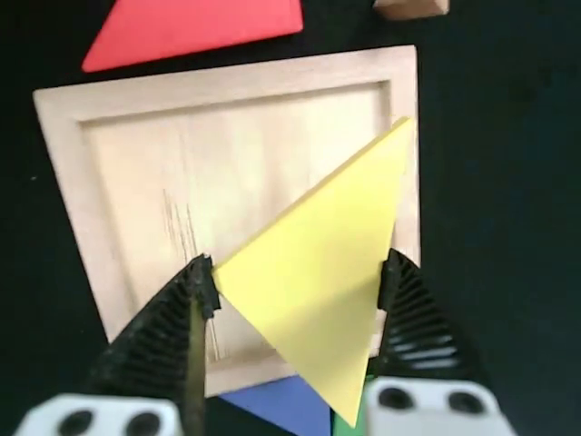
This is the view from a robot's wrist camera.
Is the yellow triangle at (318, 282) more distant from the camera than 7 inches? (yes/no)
No
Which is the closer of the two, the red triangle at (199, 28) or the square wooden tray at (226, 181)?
The red triangle
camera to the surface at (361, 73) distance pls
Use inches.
5.6 inches
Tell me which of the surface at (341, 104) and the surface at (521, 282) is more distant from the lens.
The surface at (521, 282)
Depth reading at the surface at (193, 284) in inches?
4.4 inches
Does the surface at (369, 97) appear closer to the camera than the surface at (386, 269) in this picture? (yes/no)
No
